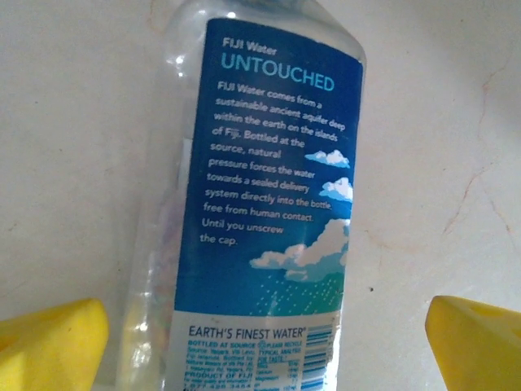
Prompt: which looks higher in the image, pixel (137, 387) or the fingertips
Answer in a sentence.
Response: The fingertips are higher in the image.

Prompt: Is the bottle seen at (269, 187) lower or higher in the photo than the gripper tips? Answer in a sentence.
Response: In the photo, the bottle seen at (269, 187) appears higher than the gripper tips.

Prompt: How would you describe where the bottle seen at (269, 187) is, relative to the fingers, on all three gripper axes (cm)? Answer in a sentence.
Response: The move is 0.0 cm right, 4.4 cm up and 0.7 cm back.

